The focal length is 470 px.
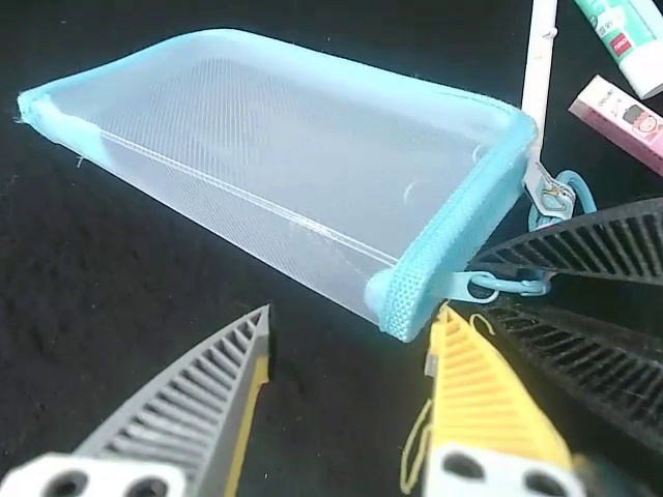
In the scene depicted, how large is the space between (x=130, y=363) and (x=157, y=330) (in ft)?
0.08

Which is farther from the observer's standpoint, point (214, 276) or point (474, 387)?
point (214, 276)

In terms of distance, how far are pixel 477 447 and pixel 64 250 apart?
11.77 inches

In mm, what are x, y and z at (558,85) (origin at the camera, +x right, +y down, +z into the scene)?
(132, -87, 262)

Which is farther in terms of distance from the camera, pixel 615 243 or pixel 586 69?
pixel 586 69

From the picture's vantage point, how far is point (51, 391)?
0.949 ft

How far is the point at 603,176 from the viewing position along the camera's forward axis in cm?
24.9

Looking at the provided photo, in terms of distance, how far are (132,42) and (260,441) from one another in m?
0.27

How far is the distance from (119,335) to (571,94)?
295mm

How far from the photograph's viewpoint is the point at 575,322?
0.14 m

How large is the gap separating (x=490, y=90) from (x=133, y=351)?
0.847 ft

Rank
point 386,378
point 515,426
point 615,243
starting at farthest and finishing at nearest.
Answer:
point 386,378
point 615,243
point 515,426

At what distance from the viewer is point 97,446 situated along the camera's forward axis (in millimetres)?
77

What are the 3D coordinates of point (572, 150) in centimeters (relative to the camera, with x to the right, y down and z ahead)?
(13.6, -4.9, 25.4)

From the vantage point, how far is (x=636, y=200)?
243 millimetres

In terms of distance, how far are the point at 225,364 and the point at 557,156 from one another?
225 mm

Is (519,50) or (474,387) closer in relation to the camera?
(474,387)

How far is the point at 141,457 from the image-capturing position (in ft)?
0.25

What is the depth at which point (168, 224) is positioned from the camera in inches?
11.54

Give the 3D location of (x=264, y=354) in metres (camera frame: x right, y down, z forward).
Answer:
(-0.014, 0.028, 0.117)

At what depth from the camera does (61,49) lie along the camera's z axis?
0.34 m

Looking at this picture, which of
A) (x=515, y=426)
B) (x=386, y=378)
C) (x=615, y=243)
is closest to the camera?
(x=515, y=426)

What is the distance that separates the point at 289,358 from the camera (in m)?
0.27
